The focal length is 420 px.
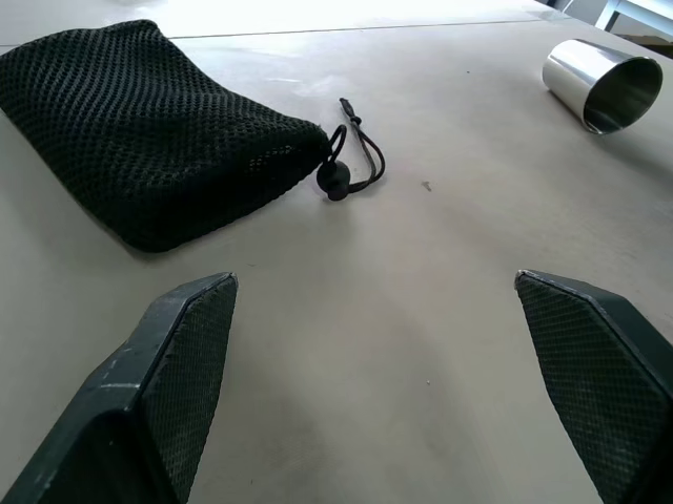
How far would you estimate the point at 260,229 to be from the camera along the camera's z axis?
177 millimetres

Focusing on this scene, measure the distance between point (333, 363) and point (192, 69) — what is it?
0.191 meters

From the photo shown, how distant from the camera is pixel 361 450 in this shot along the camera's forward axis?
121 millimetres

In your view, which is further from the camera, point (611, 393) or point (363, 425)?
point (363, 425)

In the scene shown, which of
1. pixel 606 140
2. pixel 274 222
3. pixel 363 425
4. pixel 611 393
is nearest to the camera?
pixel 611 393

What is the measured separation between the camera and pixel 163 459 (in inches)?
2.39

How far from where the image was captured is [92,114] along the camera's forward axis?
7.26 inches

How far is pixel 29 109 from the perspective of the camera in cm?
19.0

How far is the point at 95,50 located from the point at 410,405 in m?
0.242

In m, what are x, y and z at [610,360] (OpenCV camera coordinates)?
(0.045, 0.017, 0.067)

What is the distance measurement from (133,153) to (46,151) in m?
0.044

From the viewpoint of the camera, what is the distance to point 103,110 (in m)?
0.187

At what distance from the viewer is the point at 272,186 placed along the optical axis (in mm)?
190

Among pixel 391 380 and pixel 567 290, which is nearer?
pixel 567 290

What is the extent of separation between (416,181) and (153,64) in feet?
0.525

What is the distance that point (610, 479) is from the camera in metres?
0.066

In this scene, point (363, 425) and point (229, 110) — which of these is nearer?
point (363, 425)

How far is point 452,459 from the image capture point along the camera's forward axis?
0.401 ft

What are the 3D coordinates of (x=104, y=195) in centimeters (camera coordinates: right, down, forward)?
(-8.9, -2.2, 15.8)

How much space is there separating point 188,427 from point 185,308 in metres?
0.020

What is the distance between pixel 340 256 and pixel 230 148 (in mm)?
65

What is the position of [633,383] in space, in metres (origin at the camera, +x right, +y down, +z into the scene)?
(0.045, 0.020, 0.062)

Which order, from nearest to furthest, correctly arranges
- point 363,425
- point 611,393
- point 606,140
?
point 611,393 → point 363,425 → point 606,140
